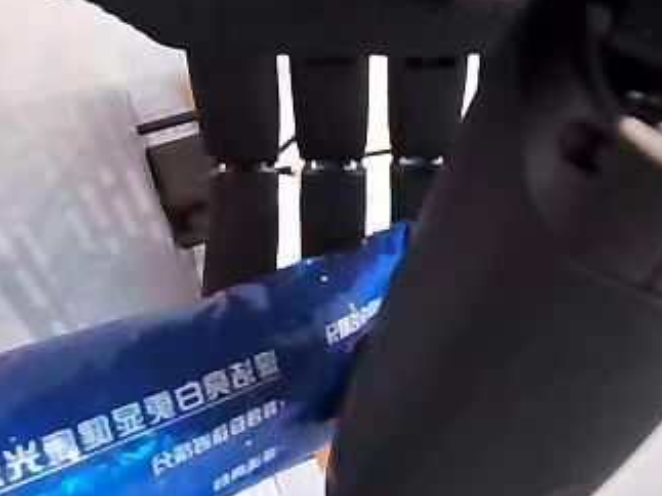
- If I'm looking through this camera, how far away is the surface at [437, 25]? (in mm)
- 80 mm.
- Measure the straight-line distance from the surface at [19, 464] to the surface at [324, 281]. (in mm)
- 55 mm.
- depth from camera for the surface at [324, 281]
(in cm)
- 11.7 cm.
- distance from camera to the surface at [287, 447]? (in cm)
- 10.4 cm.
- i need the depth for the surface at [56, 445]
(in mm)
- 92 mm.
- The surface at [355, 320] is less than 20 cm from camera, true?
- Yes.
